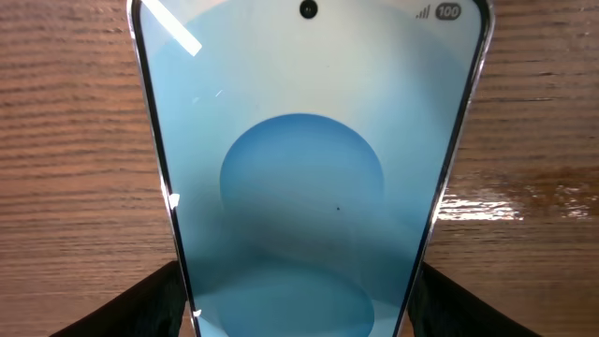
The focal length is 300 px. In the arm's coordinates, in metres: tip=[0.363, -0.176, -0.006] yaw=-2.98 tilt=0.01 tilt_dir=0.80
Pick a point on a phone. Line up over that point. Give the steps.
Phone: at (309, 92)
Spot straight below the gripper: (296, 276)
Gap right in the image ≈ 0.003 m
Gap up in the image ≈ 0.059 m
Image right, in the arm's axes = (cos(yaw), sin(yaw)) = (cos(-2.98), sin(-2.98)) = (-0.987, -0.161)
Image up, in the arm's axes = (-sin(yaw), cos(yaw)) = (0.161, -0.987)
Move = gap right · image right + gap up · image up = 0.003 · (-0.987, -0.161) + 0.059 · (0.161, -0.987) = (0.007, -0.059) m
New position = tip + move = (0.363, -0.176) + (0.007, -0.059) = (0.370, -0.235) m
Distance to move = √(0.007² + (-0.059)²) = 0.059 m
Already lined up (within 0.02 m)? 0.059 ≥ 0.02, so no
